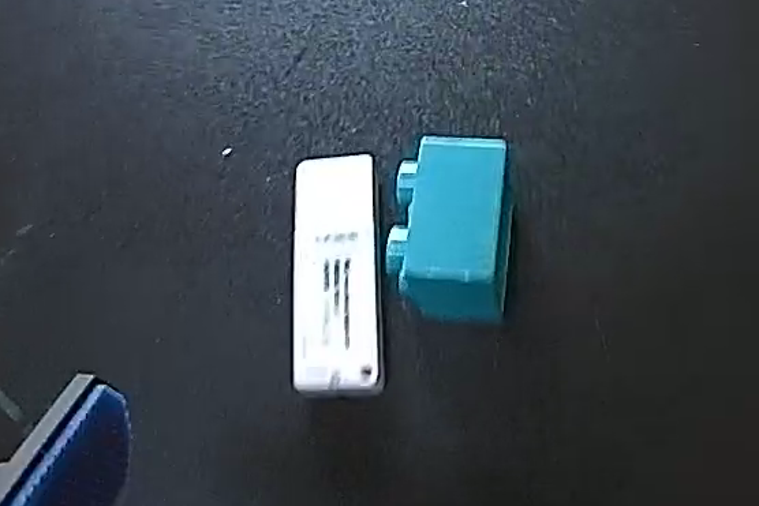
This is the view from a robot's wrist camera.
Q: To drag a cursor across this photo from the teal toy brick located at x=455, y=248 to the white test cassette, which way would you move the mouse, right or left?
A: left
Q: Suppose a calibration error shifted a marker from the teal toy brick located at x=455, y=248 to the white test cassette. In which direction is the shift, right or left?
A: left
